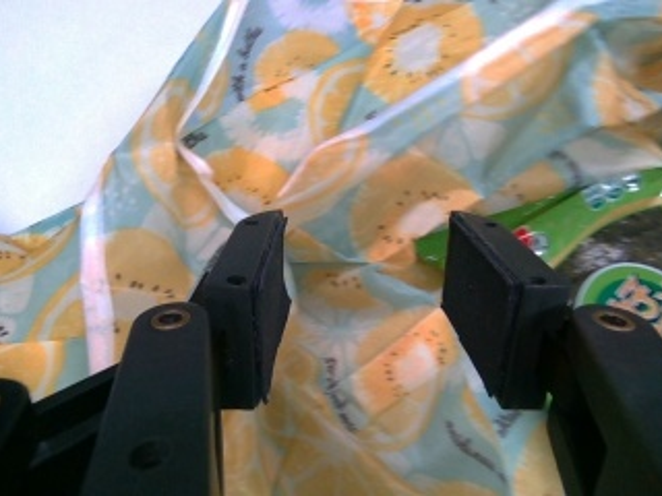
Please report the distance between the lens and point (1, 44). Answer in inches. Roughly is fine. 9 inches
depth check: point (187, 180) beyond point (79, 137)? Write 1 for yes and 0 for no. 0
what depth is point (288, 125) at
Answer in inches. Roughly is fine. 7 inches
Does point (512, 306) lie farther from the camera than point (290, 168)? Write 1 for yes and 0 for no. 0
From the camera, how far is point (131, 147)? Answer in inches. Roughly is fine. 7 inches
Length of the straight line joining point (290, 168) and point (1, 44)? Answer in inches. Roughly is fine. 7 inches
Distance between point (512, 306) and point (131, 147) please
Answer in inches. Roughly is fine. 6 inches
